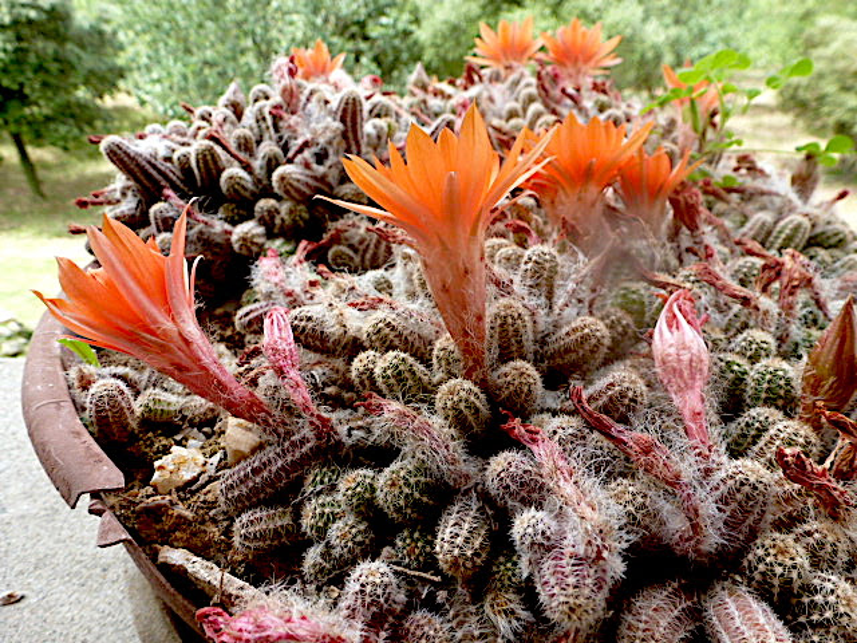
Query: How far is the small white stone at x=177, y=469 from where the picture was taken (inches)?
Result: 9.5
Query: Is distance camera to the cylindrical cactus stem at x=268, y=470 smaller than 5 inches? Reply YES or NO.
Result: NO.
Query: I'd like the distance from the camera to the pink flower bud at x=683, y=365. (Unit: inches)
Result: 8.1
Query: What's the z-distance of the orange cactus flower at x=449, y=215 from the camera (inches)?
Result: 7.9
Query: please estimate depth for the spot at pixel x=305, y=429
(Unit: inches)
Result: 8.8
Query: How far does the spot at pixel x=331, y=527 lie from the point of view of this shot (inches)?
Result: 8.2
Query: i need the depth for the spot at pixel x=545, y=525
(Unit: inches)
Result: 7.4
